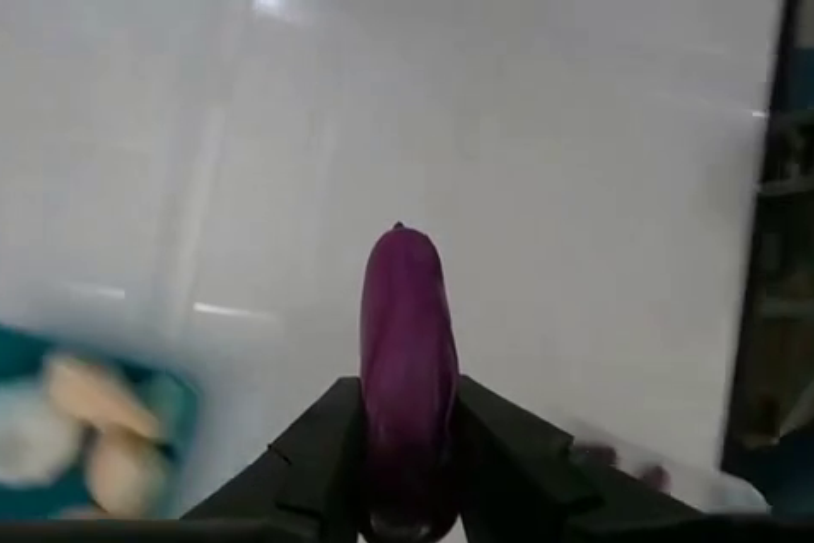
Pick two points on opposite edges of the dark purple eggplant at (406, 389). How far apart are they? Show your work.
True span ≈ 1.6 cm
Edges: (360, 389), (456, 389)
Apparent span = 456 - 360 = 96 px
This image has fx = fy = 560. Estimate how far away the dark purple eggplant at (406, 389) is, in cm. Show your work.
Depth = focal length · true span / apparent span = 560 · 1.6 / 96 = 9.3 cm
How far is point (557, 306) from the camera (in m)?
0.343
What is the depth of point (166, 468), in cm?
29.6
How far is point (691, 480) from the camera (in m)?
0.348
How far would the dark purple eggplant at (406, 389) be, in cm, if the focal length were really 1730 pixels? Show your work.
Depth = focal length · true span / apparent span = 1730 · 1.6 / 96 = 28.8 cm
